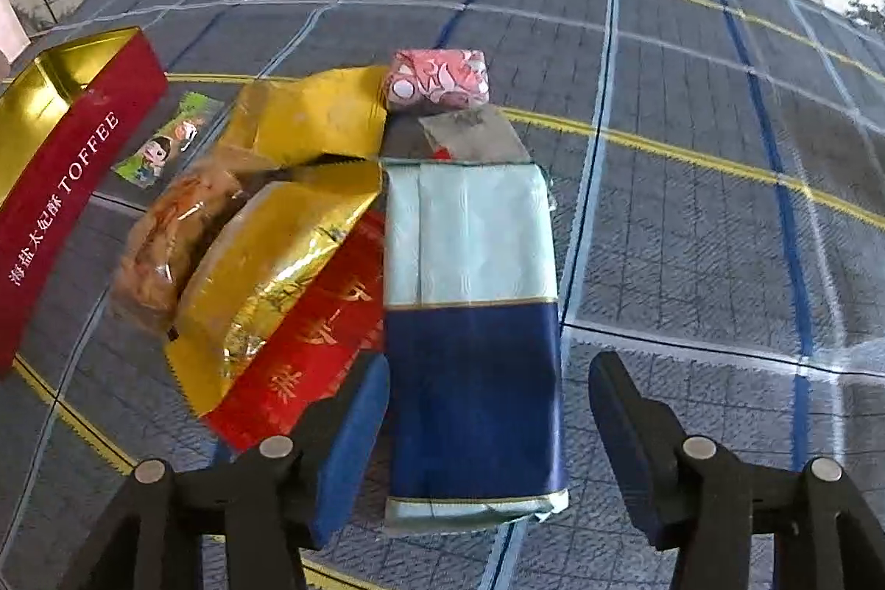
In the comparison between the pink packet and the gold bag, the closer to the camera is the gold bag.
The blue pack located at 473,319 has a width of 0.052 m.
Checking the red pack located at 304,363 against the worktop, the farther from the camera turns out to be the worktop.
